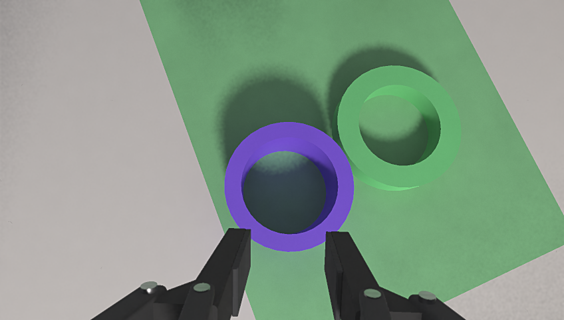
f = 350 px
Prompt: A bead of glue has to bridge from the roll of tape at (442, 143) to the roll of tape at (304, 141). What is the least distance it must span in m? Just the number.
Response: 0.010

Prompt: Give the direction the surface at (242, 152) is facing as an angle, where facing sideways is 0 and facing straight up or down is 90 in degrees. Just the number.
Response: 90

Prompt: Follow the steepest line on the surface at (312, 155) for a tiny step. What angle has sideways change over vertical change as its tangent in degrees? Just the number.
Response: 0

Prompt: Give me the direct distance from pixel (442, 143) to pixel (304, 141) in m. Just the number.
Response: 0.129

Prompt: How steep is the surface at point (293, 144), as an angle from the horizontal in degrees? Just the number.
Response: 90

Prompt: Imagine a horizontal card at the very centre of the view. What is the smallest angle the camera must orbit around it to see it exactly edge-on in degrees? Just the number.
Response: 77

